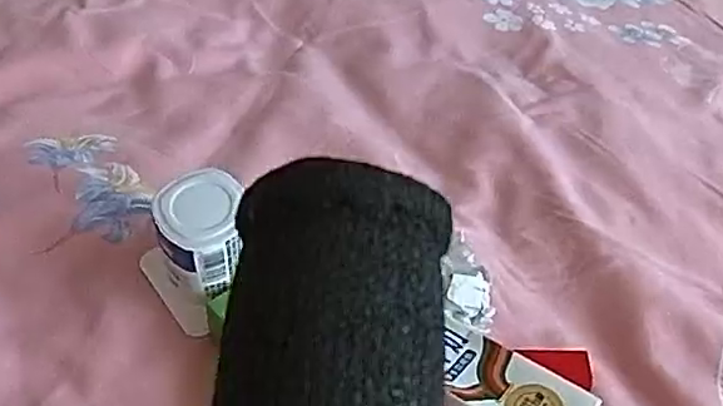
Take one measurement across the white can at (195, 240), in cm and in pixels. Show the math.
True size ≈ 6.4 cm
Edge pixels: (192, 296), (200, 169)
Apparent size = √((200 − 192)² + (296 − 169)²) = 127 px
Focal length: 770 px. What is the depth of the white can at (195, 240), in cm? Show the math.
Depth = focal length × true size / apparent size = 770 × 6.4 / 127 = 38.8 cm
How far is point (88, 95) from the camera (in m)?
0.544
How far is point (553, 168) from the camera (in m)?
0.500
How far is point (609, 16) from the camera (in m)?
0.688
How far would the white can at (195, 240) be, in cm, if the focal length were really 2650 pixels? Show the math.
Depth = focal length × true size / apparent size = 2650 × 6.4 / 127 = 133.5 cm
